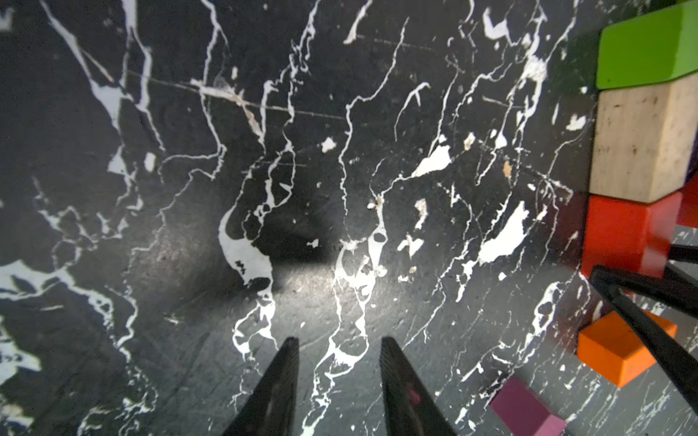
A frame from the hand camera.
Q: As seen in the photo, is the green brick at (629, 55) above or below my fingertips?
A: Above
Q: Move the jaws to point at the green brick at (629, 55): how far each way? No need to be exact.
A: Right: 15 cm, then up: 10 cm
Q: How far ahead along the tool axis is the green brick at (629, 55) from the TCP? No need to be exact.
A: 8 cm
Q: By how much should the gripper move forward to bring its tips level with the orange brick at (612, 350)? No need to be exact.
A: 6 cm
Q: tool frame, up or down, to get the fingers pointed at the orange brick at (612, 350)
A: Down
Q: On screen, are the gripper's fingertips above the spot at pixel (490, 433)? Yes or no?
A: Yes
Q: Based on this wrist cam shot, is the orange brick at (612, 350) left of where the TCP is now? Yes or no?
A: No
